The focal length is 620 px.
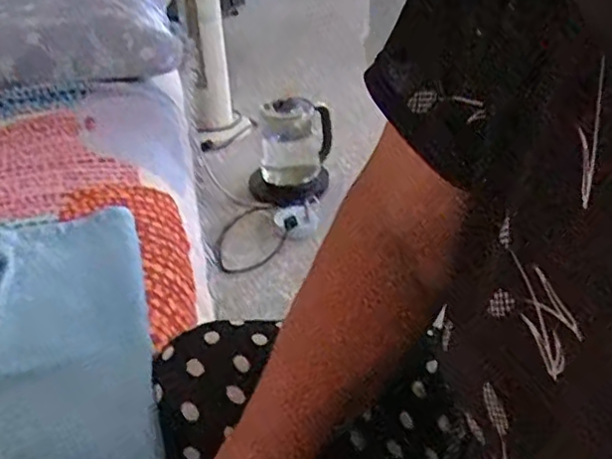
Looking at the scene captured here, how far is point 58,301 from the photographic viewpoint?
23.07 inches

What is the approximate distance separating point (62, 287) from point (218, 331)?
18.9 centimetres

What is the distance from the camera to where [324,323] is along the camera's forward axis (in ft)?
1.35

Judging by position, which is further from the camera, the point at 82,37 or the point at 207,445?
the point at 82,37

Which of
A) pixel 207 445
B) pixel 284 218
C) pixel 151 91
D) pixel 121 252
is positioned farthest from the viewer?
pixel 284 218

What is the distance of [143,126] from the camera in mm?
947

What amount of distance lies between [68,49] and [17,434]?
2.460 feet

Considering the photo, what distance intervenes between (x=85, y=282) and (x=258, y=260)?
0.75 m

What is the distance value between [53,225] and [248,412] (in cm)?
38.7

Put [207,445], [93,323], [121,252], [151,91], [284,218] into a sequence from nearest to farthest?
[207,445], [93,323], [121,252], [151,91], [284,218]

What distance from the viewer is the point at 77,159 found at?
0.83 metres

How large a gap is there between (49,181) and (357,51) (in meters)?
1.34

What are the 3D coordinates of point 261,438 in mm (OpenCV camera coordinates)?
(-29, 136, 406)

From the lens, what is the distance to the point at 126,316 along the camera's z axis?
57.7cm

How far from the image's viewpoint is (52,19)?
3.537 ft

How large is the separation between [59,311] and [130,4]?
79.0cm

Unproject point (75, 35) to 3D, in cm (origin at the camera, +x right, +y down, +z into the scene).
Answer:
(-39.0, -32.8, 105.4)

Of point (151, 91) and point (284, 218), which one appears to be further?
point (284, 218)

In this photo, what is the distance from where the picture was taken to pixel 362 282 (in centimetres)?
40.8

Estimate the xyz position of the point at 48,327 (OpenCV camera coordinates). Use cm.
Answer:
(-23.0, 8.7, 55.8)

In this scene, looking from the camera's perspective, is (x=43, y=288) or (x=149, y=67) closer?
(x=43, y=288)

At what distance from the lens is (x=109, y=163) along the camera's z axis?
32.47 inches

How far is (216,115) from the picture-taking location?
181.1 cm
